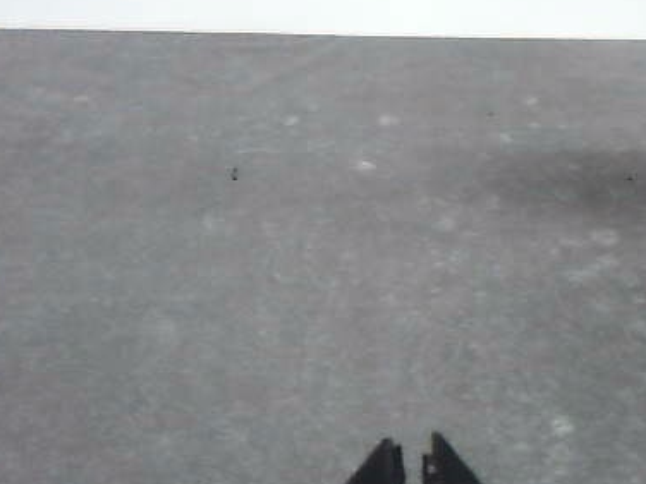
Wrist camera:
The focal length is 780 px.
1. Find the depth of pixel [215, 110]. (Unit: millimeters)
About 558 mm
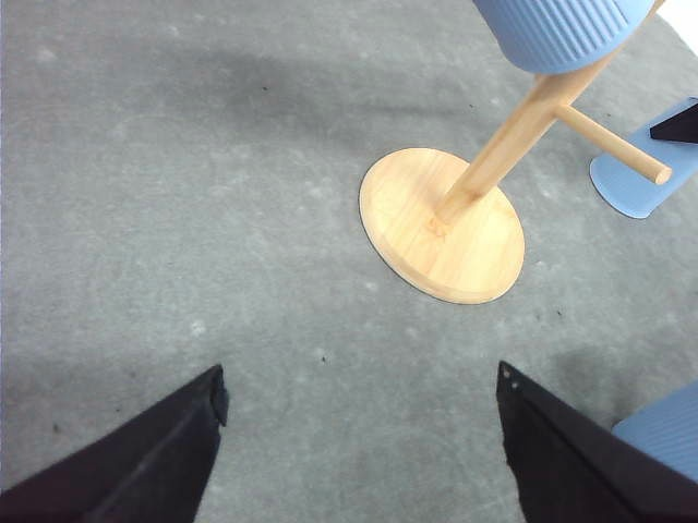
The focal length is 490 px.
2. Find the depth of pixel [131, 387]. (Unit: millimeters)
About 271 mm
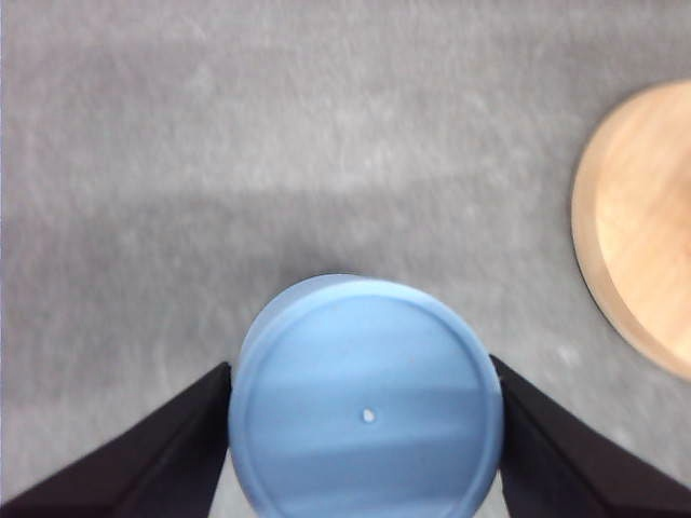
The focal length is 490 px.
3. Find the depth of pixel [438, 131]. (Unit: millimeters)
About 235 mm
